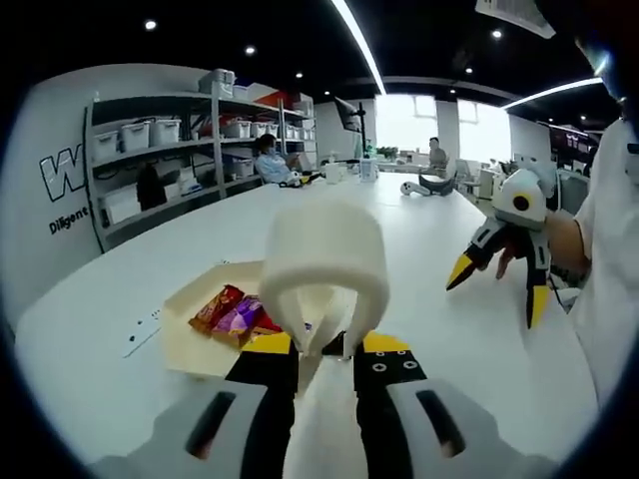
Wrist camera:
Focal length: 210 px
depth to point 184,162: 2.2 meters
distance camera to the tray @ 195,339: 0.2 meters
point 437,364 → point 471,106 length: 6.4 meters
